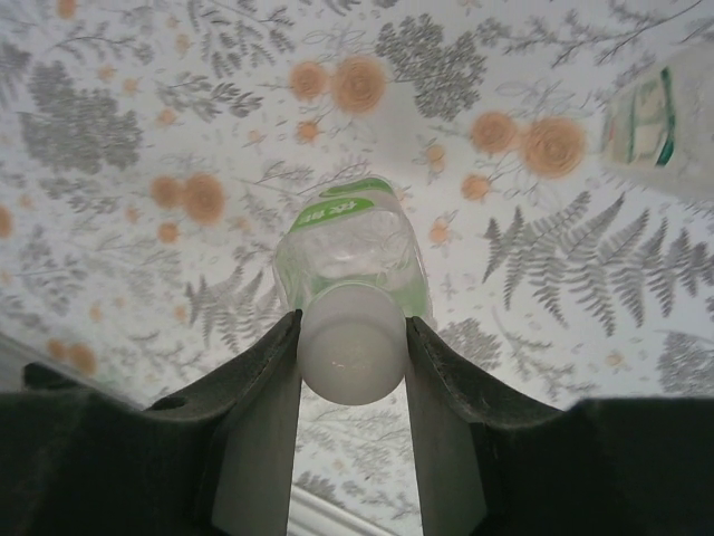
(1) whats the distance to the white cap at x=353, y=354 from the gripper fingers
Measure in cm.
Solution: 3.1 centimeters
